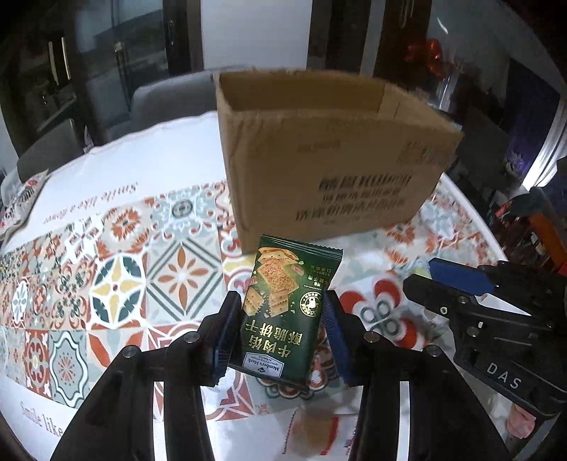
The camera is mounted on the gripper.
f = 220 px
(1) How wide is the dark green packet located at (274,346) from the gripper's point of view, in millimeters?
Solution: I'd put it at 41 millimeters.
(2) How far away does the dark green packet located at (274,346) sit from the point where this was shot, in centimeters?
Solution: 9.8 centimeters, roughly.
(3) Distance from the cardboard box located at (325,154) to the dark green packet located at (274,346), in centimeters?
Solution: 12.2 centimeters
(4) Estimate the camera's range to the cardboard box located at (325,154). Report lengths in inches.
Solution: Roughly 5.4 inches.
